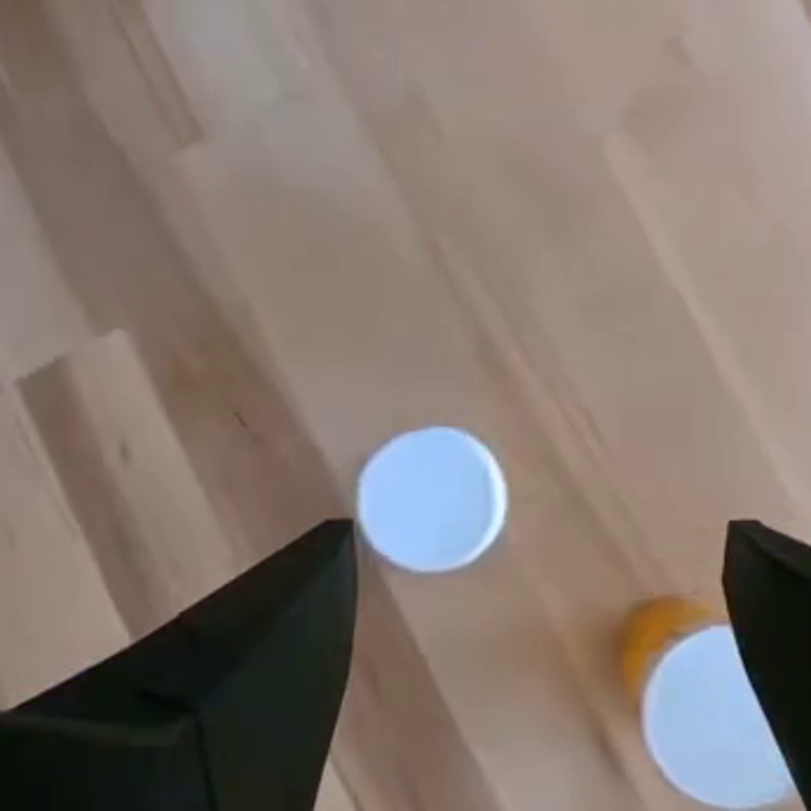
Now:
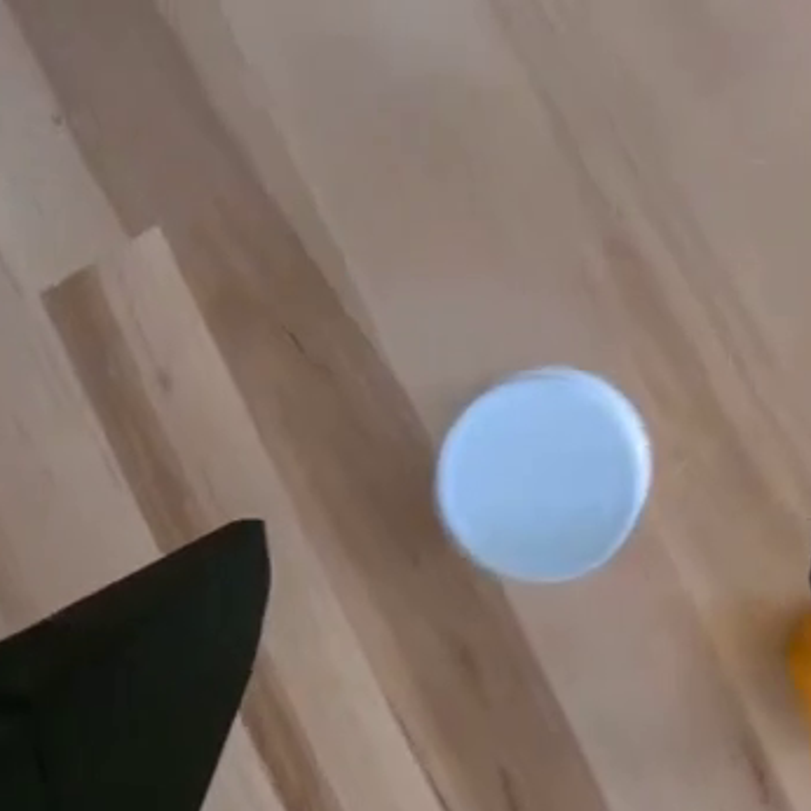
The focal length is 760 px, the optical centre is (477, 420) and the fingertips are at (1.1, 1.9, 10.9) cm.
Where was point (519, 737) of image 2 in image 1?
[410, 726]
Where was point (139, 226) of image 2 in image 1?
[105, 327]
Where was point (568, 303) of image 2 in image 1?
[445, 382]
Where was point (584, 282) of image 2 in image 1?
[455, 363]
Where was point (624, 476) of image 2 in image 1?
[484, 492]
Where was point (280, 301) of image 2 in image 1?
[222, 386]
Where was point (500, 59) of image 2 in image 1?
[386, 192]
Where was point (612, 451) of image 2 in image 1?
[479, 482]
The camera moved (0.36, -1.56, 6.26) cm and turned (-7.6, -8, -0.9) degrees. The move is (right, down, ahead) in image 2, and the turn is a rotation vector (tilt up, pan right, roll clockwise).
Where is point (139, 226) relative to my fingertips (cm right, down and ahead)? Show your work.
In image 1: (105, 327)
Lens distortion: small
With the camera's turn undone = (105, 327) rotated by (7.6, 8, 0.9) degrees = (224, 226)
Shift in x = 224 - 139 = 85 px
Pixels from centre = 224 - 477 = -253 px
Depth = (focal length · move right - pixels from centre · move ahead) / shift = (760 · 0.36 - (-253) · 6.26) / 85 = (273.6 - (-1583.78)) / 85 = 1857.38 / 85 = 21.9 cm
Right of the camera = (x - centre x) · depth / focal length = (139 - 477) · 21.9 / 760 = -9.7 cm
Down from the camera = (y - centre y) · depth / focal length = (226 - 420) · 21.9 / 760 = -5.6 cm
Offset = (right, down, depth) - fingertips = (-9.7, -5.6, 21.9) - (1.1, 1.9, 10.9) = (-10.8, -7.5, 11.0) cm
Would closing now pinch that exact spot? no
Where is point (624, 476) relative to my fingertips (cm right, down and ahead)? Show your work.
In image 1: (484, 492)
Lens distortion: small
With the camera's turn undone = (484, 492) rotated by (7.6, 8, 0.9) degrees = (591, 392)
Shift in y = 392 - 476 = -84 px
Pixels from centre = 392 - 420 = -28 px
Depth = (focal length · move down - pixels from centre · move ahead) / shift = (760 · (-1.56) - (-28) · 6.26) / (-84) = (-1185.6 - (-175.28)) / (-84) = -1010.32 / (-84) = 12.0 cm
Right of the camera = (x - centre x) · depth / focal length = (624 - 477) · 12.0 / 760 = 2.3 cm
Down from the camera = (y - centre y) · depth / focal length = (476 - 420) · 12.0 / 760 = 0.9 cm
Offset = (right, down, depth) - fingertips = (2.3, 0.9, 12.0) - (1.1, 1.9, 10.9) = (1.2, -1.0, 1.1) cm
Would closing now pinch that exact spot? maybe
